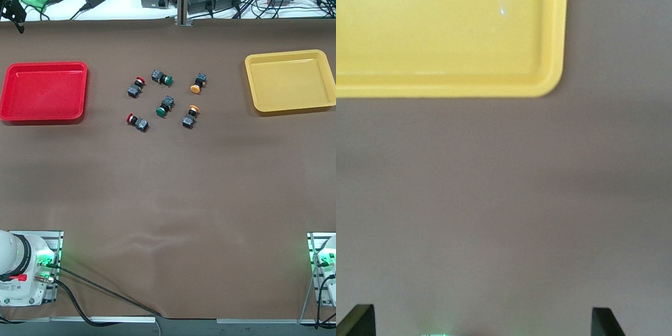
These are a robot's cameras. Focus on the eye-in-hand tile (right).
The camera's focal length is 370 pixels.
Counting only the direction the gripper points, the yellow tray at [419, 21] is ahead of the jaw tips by 12 inches.
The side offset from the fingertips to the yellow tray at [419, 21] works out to 4 inches to the left.
